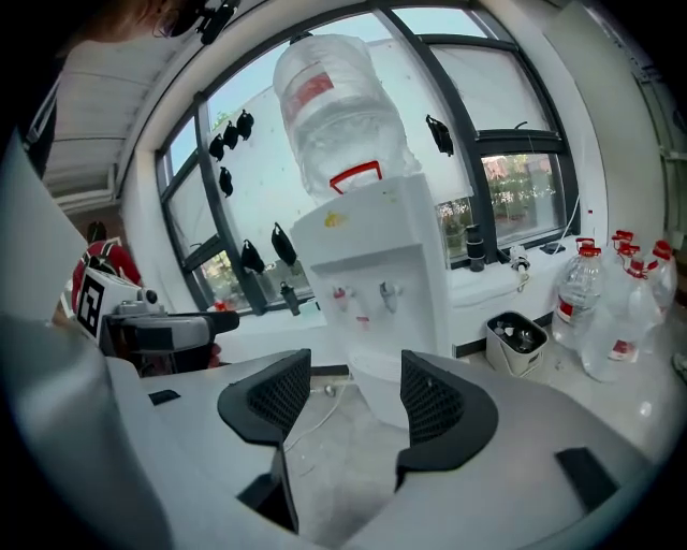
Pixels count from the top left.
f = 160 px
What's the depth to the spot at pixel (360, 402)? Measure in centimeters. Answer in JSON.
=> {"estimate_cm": 68.6}
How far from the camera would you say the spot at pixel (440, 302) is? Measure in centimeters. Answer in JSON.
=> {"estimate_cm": 24.4}
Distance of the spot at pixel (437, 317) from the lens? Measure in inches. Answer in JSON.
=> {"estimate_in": 10.1}
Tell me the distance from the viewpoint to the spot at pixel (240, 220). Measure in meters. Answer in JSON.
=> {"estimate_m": 1.051}
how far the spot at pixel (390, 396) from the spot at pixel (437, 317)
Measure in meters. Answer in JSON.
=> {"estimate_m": 0.355}
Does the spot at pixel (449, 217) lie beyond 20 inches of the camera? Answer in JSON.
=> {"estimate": true}
